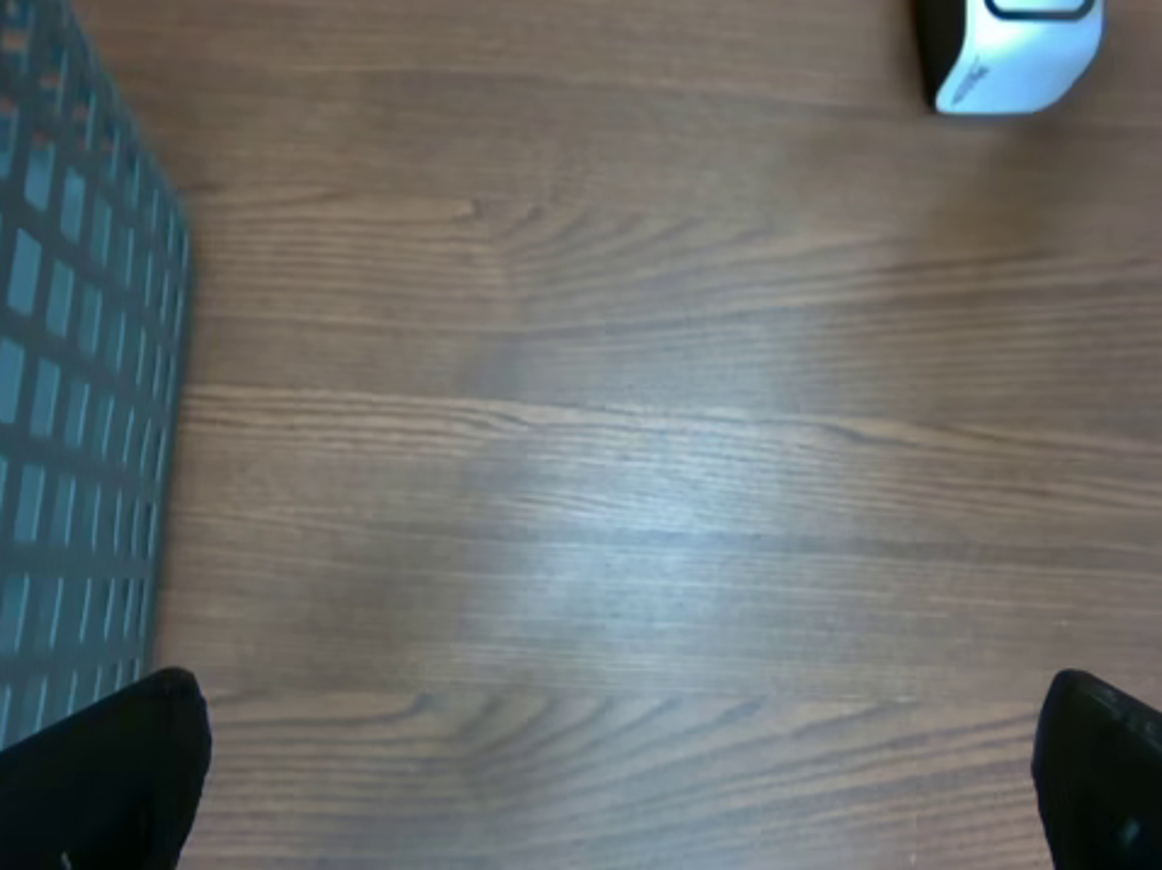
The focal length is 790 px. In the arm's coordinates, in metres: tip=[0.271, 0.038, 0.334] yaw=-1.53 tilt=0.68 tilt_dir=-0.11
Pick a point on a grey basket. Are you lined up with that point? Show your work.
Grey basket: at (8, 239)
Going straight down, the gripper lands at: (533, 633)
Gap right in the picture ≈ -0.173 m
Gap up in the picture ≈ 0.124 m
Picture right, in the arm's axes = (cos(yaw), sin(yaw)) = (cos(-1.53), sin(-1.53)) = (0.041, -0.999)
Picture up, in the arm's axes = (-sin(yaw), cos(yaw)) = (0.999, 0.041)
Move = gap right × picture right + gap up × picture up = -0.173 × (0.041, -0.999) + 0.124 × (0.999, 0.041) = (0.117, 0.178) m
New position = tip + move = (0.271, 0.038) + (0.117, 0.178) = (0.388, 0.216) m
Length of the move = √(0.117² + 0.178²) = 0.213 m
Lined up (within 0.02 m)? 0.213 ≥ 0.02, so no
